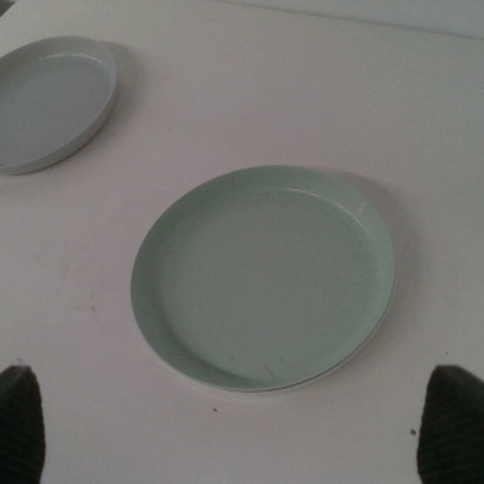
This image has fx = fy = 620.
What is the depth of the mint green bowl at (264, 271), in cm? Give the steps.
Real size ≈ 18.2 cm
Opposite edges: (132, 278), (393, 278)
Size in pixels = 393 − 132 = 261 px
Distance = focal length × real size / size in pixels = 620 × 18.2 / 261 = 43.2 cm
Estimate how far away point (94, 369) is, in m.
0.453
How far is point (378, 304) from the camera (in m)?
0.406
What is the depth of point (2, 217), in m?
0.569
